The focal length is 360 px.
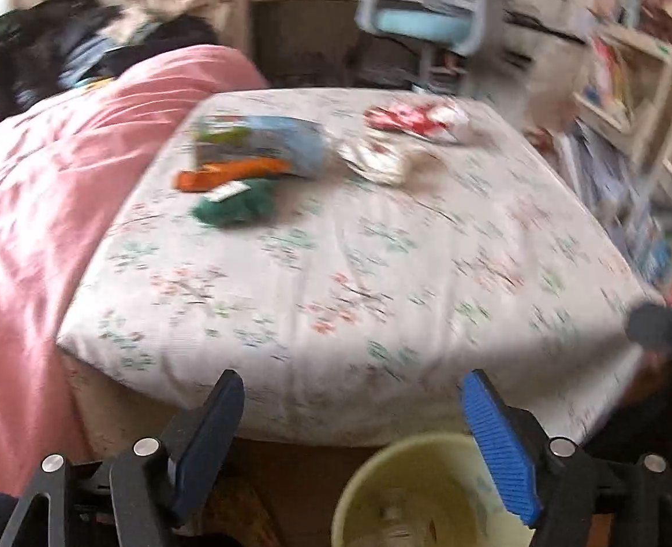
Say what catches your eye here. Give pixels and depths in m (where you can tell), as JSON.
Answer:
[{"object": "clear plastic bottle", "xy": [397, 543]}, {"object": "yellow bin", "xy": [348, 508], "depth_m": 0.278}]

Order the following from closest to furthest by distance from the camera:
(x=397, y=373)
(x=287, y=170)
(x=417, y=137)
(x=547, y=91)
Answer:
(x=397, y=373)
(x=287, y=170)
(x=417, y=137)
(x=547, y=91)

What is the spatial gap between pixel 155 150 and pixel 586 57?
1.108 metres

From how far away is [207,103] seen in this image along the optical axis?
0.497 meters

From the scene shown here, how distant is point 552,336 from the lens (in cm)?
21.3

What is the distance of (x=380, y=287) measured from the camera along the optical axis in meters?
0.240

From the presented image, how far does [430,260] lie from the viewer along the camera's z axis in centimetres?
26.1

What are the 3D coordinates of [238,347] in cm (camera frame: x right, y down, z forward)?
(-5.9, 4.4, 20.6)

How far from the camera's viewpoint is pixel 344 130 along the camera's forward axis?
431mm

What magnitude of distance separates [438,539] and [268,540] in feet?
0.809

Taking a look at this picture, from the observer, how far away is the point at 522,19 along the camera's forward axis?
975mm

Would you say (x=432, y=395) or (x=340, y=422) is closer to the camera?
(x=432, y=395)

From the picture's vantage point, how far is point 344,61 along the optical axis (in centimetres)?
148.5

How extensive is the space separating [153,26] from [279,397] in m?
1.012

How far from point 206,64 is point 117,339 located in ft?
2.015

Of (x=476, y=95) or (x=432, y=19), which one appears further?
(x=476, y=95)

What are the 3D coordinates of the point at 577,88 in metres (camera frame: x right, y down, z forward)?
(0.704, -0.556, 0.766)

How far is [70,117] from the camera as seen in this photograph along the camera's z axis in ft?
1.350
